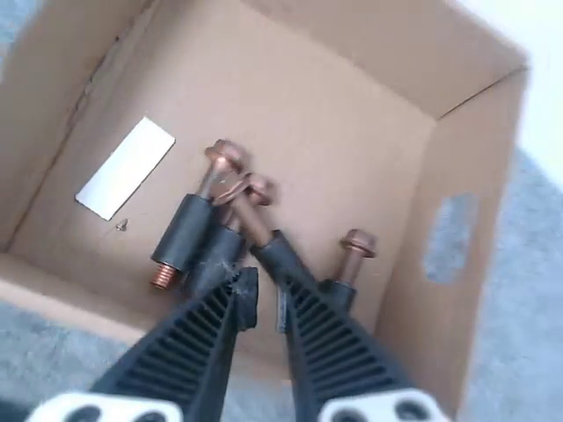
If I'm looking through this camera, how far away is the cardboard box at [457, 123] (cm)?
24.0 cm
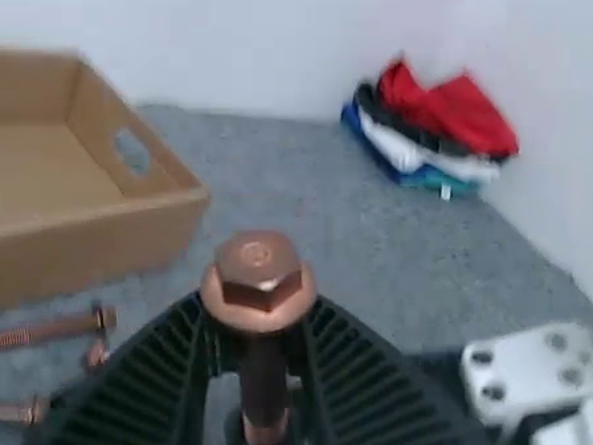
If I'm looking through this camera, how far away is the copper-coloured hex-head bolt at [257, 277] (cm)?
11.8 cm
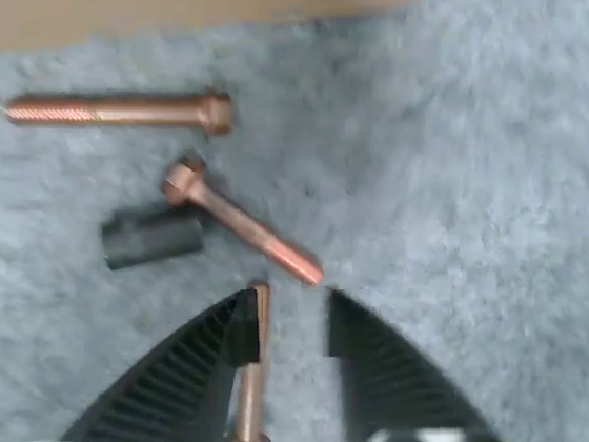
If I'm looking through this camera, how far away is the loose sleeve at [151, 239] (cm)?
16.5 cm
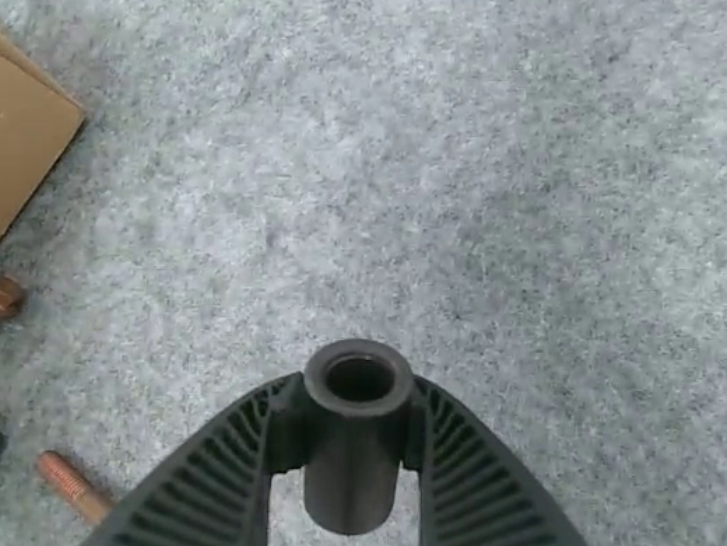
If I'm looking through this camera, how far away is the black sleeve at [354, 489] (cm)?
12.1 cm
